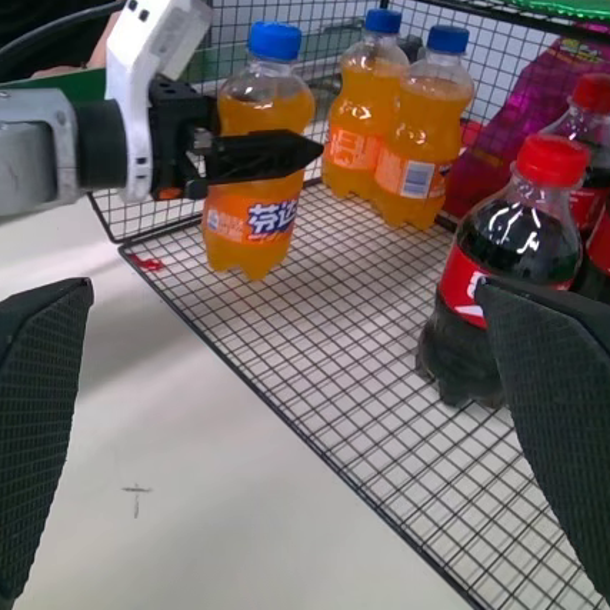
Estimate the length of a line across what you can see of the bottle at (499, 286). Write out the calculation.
Physical size ≈ 15.6 cm
Opposite edges: (446, 403), (567, 140)
Apparent size = √((567 - 446)² + (403 - 140)²) = 289 px
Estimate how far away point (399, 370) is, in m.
0.354
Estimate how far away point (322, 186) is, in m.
0.539
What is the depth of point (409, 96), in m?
0.428
